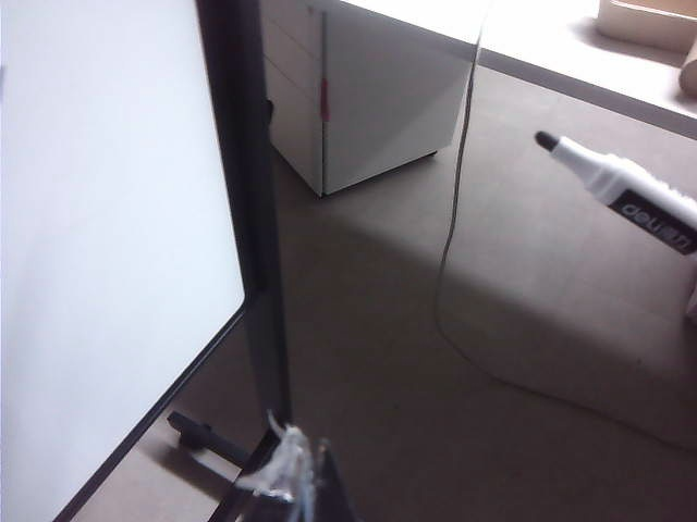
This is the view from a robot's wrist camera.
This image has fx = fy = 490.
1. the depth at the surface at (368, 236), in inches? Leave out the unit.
53.9
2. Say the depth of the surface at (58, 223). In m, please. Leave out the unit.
0.235
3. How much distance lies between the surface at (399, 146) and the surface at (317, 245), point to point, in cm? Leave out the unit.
40.3
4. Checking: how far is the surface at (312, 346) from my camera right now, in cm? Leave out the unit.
112.6
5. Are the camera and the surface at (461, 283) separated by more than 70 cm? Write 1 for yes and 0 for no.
1
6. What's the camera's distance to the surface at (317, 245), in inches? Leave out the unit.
52.6
